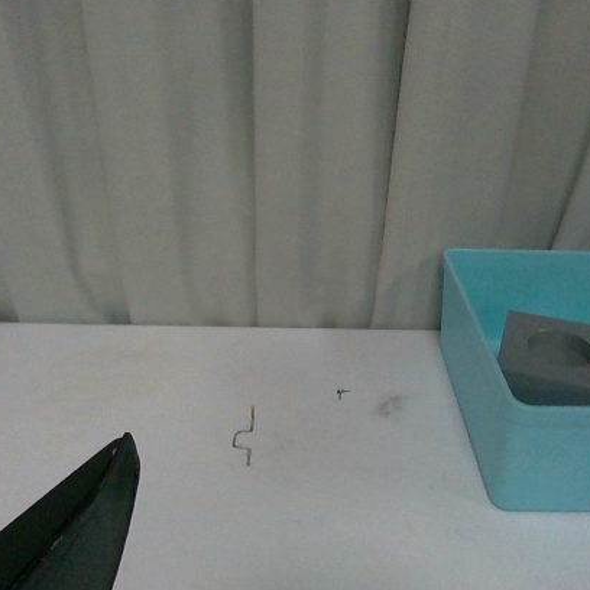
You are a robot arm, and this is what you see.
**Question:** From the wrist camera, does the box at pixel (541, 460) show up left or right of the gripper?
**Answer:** Relative to the gripper, the box at pixel (541, 460) is on the right.

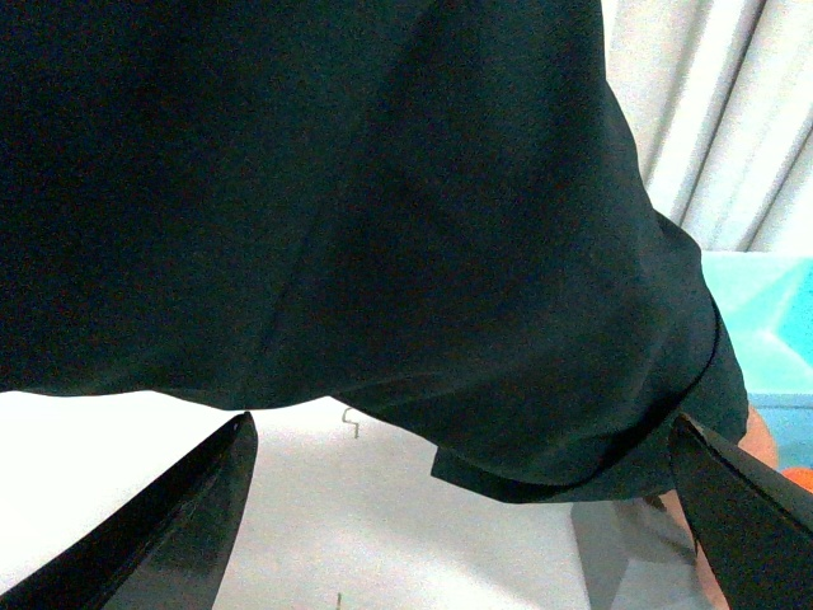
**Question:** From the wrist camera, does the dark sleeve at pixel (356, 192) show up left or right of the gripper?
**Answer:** Relative to the gripper, the dark sleeve at pixel (356, 192) is on the left.

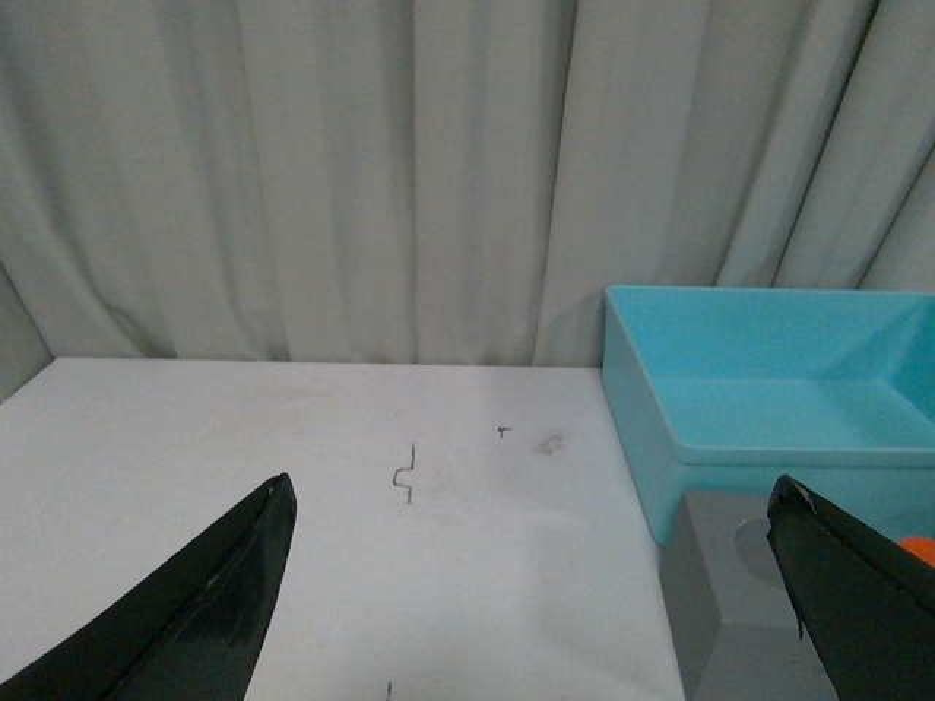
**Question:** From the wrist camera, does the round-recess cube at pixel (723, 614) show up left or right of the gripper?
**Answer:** Relative to the gripper, the round-recess cube at pixel (723, 614) is on the right.

